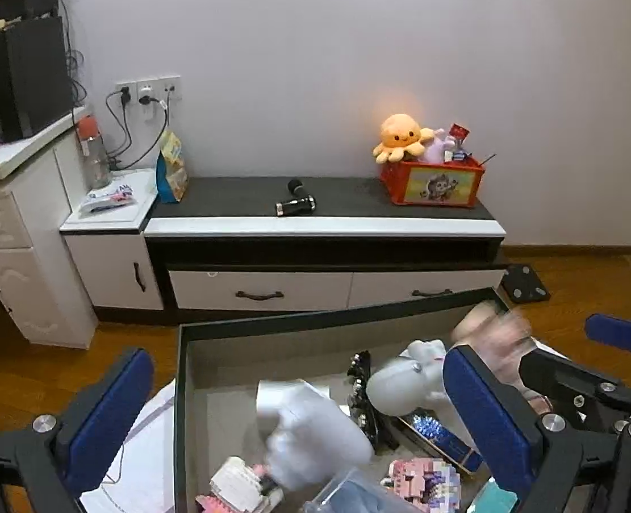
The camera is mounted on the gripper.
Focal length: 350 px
Input: What distance separates the white plush toy seen at (403,375) from the camera? Reply in plain English.
Output: The image puts the white plush toy seen at (403,375) at a depth of 22.7 centimeters.
Input: how about the dark-rimmed open box seen at (334,318), is it farther than 50 centimeters from the camera
(Y/N)
Output: N
Input: What depth would a depth sensor at the camera report for the pink pixel-block model seen at (423,478)? Reply in plain English.
Output: In camera coordinates, the pink pixel-block model seen at (423,478) has a depth of 19.4 centimeters.
Input: Depth reading at point (533,236)? Reply in plain English.
Output: The range from the camera to point (533,236) is 161.7 centimeters.
Input: Estimate how far from the lens point (365,150) is. Reply in plain English.
Output: Looking through the camera, point (365,150) is about 126.6 centimeters away.
